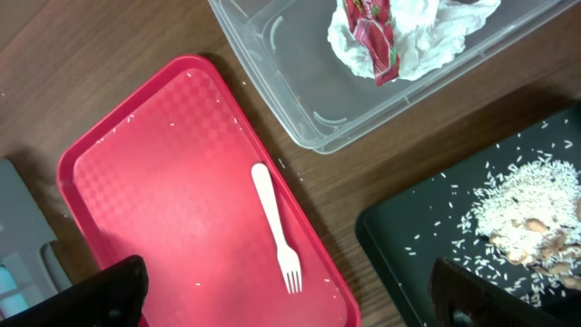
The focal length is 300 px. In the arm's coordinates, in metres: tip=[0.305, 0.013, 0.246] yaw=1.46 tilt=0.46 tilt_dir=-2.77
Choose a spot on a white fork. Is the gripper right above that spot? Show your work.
White fork: at (289, 262)
Spot straight below the gripper: (338, 187)
Error right in the image ≈ -0.056 m
Error up in the image ≈ -0.093 m
Image right, in the arm's axes = (cos(yaw), sin(yaw)) = (cos(1.46), sin(1.46)) = (0.111, 0.994)
Image up, in the arm's axes = (-sin(yaw), cos(yaw)) = (-0.994, 0.111)
Move = error right × image right + error up × image up = -0.056 × (0.111, 0.994) + (-0.093) × (-0.994, 0.111) = (0.086, -0.066) m
New position = tip + move = (0.305, 0.013) + (0.086, -0.066) = (0.391, -0.053) m
Length of the move = √(0.086² + (-0.066)²) = 0.108 m
Lined up (within 0.02 m)? 0.108 ≥ 0.02, so no
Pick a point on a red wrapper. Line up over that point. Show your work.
Red wrapper: at (386, 63)
Spot straight below the gripper: (338, 187)
Error right in the image ≈ 0.049 m
Error up in the image ≈ 0.129 m
Image right, in the arm's axes = (cos(yaw), sin(yaw)) = (cos(1.46), sin(1.46)) = (0.111, 0.994)
Image up, in the arm's axes = (-sin(yaw), cos(yaw)) = (-0.994, 0.111)
Move = error right × image right + error up × image up = 0.049 × (0.111, 0.994) + 0.129 × (-0.994, 0.111) = (-0.123, 0.063) m
New position = tip + move = (0.305, 0.013) + (-0.123, 0.063) = (0.182, 0.076) m
Length of the move = √((-0.123)² + 0.063²) = 0.138 m
Lined up before moving (within 0.02 m)? 0.138 ≥ 0.02, so no
